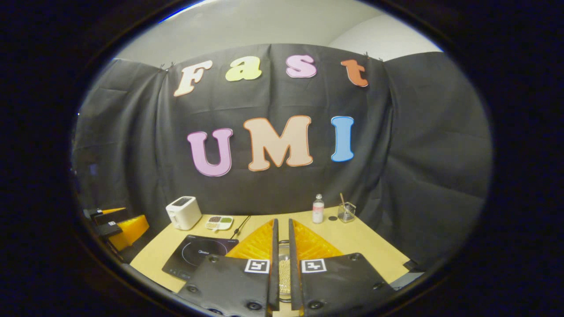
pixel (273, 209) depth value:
84.0 cm
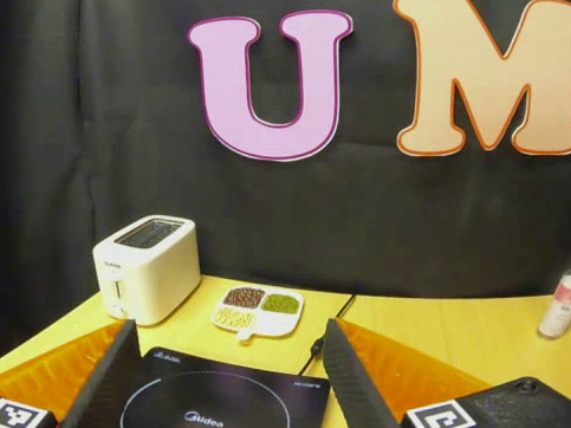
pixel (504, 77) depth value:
48.9 cm
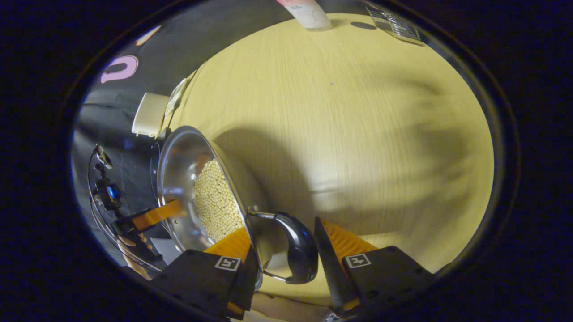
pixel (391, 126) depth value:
10.9 cm
